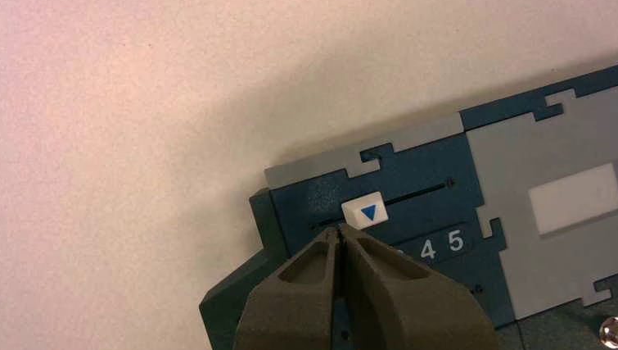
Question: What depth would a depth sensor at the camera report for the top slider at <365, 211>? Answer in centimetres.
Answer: Looks like 15.7 centimeters.

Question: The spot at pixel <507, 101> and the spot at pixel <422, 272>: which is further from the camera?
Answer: The spot at pixel <507, 101> is further away.

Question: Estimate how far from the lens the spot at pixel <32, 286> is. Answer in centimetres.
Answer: Looks like 24.0 centimeters.

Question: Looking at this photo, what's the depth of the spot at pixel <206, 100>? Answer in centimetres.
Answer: About 24.8 centimeters.

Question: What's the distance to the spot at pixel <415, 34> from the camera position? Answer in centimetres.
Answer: About 25.8 centimeters from the camera.

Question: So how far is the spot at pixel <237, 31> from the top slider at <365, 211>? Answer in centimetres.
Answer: ~16.6 centimeters

